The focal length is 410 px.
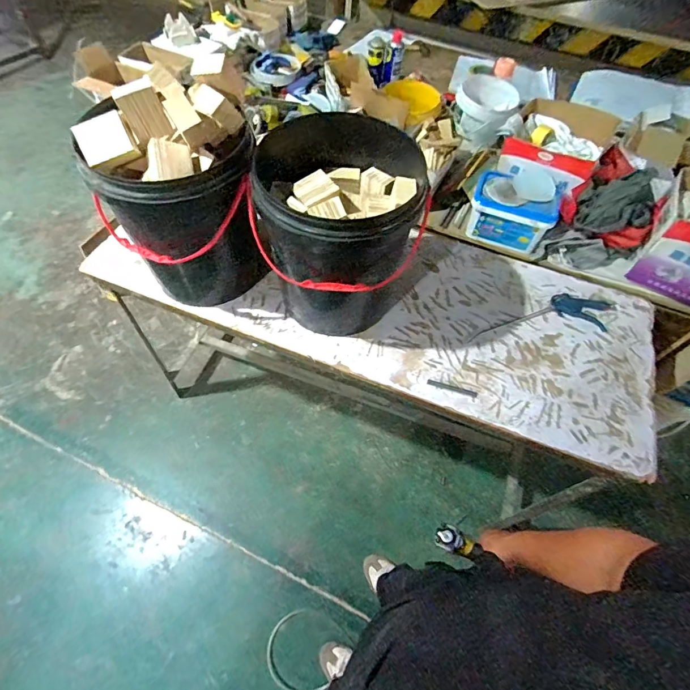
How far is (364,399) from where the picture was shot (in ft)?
5.72

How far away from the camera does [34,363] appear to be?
1.94 metres

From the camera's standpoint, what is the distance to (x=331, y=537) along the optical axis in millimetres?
1555

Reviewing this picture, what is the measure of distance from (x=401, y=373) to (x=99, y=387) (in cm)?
156.3

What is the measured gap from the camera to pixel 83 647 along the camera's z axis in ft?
4.53

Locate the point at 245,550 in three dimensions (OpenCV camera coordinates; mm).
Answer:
(-368, 763, 1510)

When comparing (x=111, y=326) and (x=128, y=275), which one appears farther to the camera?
(x=111, y=326)

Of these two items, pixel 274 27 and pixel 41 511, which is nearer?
pixel 41 511

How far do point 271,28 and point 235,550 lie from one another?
2.28 metres

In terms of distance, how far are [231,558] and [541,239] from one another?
1494 mm

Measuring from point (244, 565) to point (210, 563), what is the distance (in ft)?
0.41

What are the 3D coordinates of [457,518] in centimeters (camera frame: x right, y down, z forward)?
(43.9, 67.8, 159.2)

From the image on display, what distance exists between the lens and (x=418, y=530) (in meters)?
1.59

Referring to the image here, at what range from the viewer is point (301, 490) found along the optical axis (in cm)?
163.0

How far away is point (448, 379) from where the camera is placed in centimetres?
97.7

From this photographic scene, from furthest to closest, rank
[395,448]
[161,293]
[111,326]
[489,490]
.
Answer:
[111,326]
[395,448]
[489,490]
[161,293]

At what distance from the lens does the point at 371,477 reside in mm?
1700

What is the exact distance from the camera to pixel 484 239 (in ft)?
4.07

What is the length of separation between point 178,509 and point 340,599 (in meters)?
0.71

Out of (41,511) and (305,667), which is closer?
(305,667)

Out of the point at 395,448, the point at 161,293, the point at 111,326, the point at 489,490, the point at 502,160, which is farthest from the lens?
the point at 111,326

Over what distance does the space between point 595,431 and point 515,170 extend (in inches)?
32.10

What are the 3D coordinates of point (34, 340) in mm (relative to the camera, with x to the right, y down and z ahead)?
(-1573, -22, 2065)
